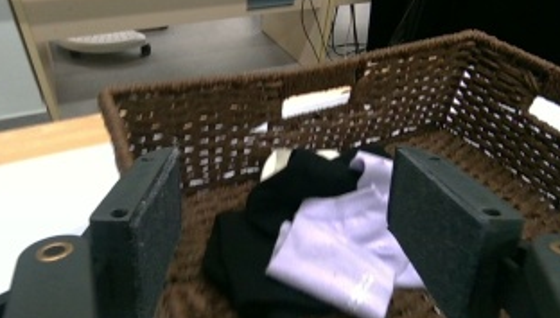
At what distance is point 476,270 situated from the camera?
0.075 metres

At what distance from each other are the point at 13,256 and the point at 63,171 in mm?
102

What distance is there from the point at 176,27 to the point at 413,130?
2075 millimetres

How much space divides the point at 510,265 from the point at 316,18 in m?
1.818

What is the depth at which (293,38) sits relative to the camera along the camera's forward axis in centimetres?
199.3

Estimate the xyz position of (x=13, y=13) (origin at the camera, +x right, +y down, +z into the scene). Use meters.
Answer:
(-0.861, -0.470, 1.173)

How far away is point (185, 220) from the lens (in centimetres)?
33.5

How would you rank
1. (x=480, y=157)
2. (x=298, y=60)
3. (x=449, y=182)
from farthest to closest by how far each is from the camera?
(x=298, y=60) > (x=480, y=157) > (x=449, y=182)

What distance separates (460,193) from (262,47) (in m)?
2.143

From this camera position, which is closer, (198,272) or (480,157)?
(198,272)

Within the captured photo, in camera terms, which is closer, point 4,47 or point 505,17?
point 4,47

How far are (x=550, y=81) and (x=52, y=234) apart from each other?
46.0 cm

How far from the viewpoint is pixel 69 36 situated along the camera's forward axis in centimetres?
132.5

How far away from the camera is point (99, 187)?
361mm

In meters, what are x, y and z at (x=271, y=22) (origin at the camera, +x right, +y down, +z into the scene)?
(-0.049, -0.762, 2.168)

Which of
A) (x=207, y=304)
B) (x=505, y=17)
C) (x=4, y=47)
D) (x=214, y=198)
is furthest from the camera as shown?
(x=505, y=17)

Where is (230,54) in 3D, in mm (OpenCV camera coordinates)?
(-263, -547, 2026)

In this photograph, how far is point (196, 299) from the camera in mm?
280

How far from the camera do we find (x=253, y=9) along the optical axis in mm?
1595

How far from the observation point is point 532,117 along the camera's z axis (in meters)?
0.392

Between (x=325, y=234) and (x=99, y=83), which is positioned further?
(x=99, y=83)

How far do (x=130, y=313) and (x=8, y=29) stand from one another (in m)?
1.482

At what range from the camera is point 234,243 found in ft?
0.998
